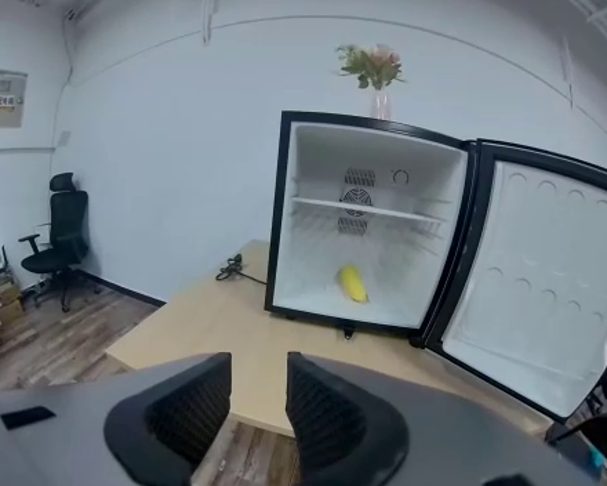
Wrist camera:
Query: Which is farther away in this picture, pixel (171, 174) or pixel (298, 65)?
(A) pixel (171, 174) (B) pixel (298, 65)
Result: A
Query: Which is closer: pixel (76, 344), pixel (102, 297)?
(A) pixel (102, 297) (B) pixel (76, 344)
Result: B
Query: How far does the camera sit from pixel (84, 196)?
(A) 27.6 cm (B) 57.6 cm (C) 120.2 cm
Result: C
